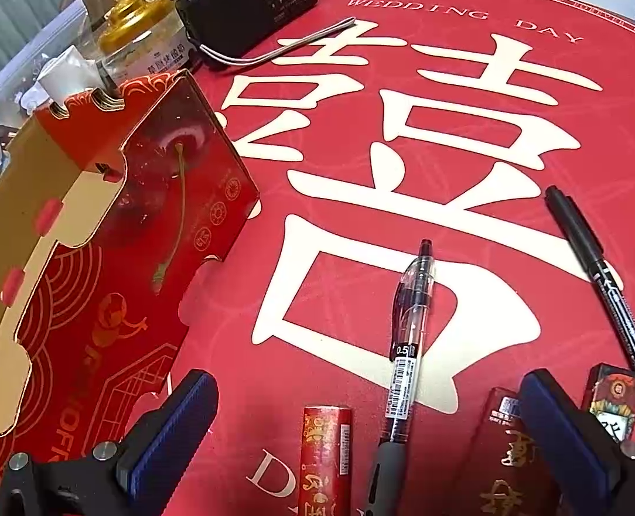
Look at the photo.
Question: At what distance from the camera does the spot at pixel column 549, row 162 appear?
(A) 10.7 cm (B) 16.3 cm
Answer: (B) 16.3 cm

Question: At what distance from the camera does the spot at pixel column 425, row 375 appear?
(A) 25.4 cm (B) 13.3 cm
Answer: (B) 13.3 cm

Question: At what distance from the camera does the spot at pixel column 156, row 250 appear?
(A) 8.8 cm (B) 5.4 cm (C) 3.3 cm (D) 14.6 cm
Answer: (D) 14.6 cm

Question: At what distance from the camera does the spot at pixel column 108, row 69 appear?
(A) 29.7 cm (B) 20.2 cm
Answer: (A) 29.7 cm

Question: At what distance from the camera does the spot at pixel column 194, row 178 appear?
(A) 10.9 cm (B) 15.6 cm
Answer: (B) 15.6 cm

